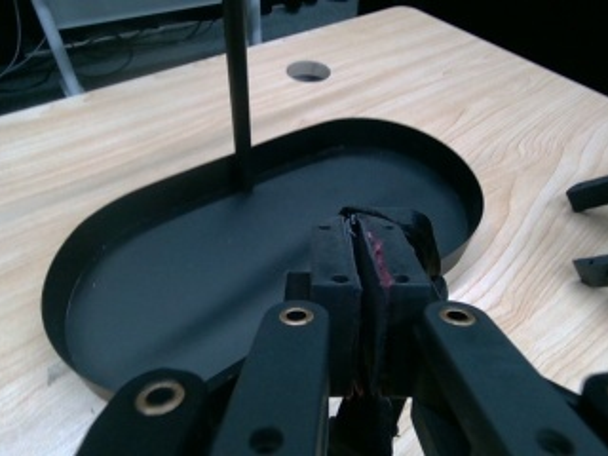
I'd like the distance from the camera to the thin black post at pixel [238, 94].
25.7 centimeters
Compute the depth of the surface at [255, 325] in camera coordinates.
24.7 centimeters
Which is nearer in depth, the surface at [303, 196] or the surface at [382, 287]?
The surface at [382, 287]
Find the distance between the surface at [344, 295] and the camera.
8.0 centimeters
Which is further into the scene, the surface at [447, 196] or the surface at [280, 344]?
The surface at [447, 196]
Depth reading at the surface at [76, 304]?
25.2 centimeters
